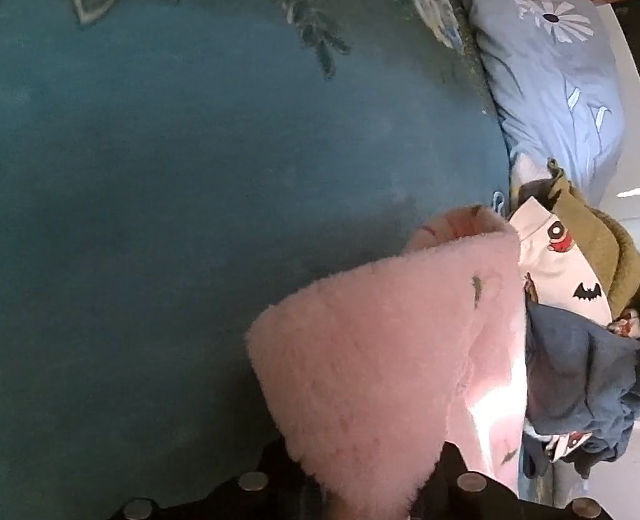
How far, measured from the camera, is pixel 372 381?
0.085 meters

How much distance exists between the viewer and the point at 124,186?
0.096 m

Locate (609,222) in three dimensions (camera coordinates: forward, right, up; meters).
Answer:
(0.442, 0.414, 0.069)

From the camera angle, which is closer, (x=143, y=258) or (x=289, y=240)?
(x=143, y=258)

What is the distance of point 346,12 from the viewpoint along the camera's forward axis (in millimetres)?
219

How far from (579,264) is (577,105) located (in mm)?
628

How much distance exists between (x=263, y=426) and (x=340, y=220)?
0.314ft

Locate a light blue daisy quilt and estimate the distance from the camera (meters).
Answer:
(549,55), 0.701 meters

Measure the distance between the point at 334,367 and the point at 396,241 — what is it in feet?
0.457

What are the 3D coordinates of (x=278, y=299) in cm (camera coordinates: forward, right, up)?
(13.6, -1.5, -1.4)

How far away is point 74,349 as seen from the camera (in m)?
0.078

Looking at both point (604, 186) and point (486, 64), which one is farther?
point (604, 186)

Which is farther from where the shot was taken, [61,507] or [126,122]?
[126,122]

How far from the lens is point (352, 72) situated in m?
0.207

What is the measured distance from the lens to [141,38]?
0.331 ft

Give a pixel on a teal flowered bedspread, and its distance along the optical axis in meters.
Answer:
(100, 180), 0.090 meters

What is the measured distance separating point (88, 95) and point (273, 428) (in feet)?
0.398

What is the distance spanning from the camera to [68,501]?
65 mm

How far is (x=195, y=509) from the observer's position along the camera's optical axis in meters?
0.069

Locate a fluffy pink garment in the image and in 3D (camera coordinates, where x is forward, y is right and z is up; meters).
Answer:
(381, 355), at (0.086, 0.014, -0.022)
